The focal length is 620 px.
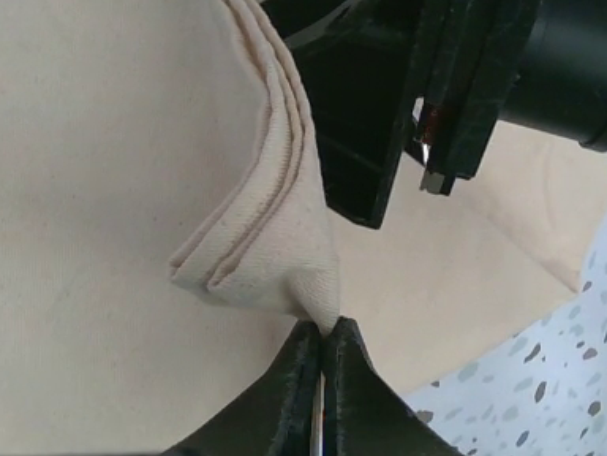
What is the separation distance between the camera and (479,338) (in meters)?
0.426

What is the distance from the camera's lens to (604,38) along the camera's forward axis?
155mm

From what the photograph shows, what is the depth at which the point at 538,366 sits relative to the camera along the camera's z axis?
0.484 m

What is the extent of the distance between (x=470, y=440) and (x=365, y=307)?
191 millimetres

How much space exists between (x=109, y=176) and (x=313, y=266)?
0.151m

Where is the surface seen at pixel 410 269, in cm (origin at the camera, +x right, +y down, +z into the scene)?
(6.5, 2.5, 36.9)

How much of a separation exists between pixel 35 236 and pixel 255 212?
161 mm

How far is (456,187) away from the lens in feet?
1.202

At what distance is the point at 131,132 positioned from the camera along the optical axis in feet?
0.851

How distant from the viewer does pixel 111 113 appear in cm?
25.8

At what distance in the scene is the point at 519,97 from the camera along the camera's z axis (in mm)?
170

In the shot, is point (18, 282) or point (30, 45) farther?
point (18, 282)

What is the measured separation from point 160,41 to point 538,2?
15.9 cm

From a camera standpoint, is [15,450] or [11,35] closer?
[11,35]

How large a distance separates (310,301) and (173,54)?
0.483 feet

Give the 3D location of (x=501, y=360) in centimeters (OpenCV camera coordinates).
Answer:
(15.1, 10.1, 45.7)

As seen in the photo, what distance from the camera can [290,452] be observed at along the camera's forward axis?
0.253ft

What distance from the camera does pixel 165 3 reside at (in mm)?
247

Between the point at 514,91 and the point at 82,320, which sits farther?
the point at 82,320

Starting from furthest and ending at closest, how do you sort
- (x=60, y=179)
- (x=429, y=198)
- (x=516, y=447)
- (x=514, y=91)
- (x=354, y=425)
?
(x=516, y=447) > (x=429, y=198) > (x=60, y=179) > (x=514, y=91) > (x=354, y=425)

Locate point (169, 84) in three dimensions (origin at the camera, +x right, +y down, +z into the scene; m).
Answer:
(-0.052, -0.057, 0.250)

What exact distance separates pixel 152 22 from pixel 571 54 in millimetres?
163

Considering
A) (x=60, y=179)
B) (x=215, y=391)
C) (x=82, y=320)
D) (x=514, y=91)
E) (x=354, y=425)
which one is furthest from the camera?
(x=215, y=391)
